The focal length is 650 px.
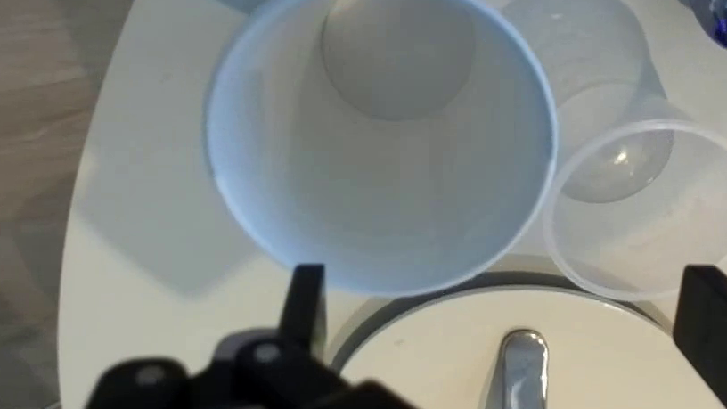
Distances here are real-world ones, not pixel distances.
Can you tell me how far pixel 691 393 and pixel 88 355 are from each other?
325 millimetres

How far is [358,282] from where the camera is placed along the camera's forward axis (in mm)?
192

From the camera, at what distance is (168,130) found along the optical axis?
0.990ft

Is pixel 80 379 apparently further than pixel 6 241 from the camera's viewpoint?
No

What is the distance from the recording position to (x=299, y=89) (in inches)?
9.54

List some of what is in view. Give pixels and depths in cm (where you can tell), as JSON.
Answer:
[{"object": "shiny metal handle", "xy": [526, 374], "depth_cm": 31.3}, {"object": "flat round plate", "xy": [406, 344], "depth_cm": 32.7}, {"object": "clear plastic cup", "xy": [657, 206]}]

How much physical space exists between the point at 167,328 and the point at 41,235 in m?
1.160

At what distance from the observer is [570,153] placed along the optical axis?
285mm

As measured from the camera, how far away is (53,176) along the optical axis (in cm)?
129.6

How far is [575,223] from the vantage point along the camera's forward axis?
0.988ft

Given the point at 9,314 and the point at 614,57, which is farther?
the point at 9,314

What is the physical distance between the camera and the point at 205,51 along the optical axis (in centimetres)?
28.2

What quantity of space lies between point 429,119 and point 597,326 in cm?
13.3

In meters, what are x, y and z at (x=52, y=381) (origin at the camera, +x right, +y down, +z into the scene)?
(-0.747, 0.427, 1.580)

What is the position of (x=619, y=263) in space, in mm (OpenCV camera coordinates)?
(122, 28, 308)

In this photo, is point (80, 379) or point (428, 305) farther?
point (80, 379)

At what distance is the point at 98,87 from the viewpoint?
1.188 m

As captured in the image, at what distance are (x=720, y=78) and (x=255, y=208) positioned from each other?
200 mm
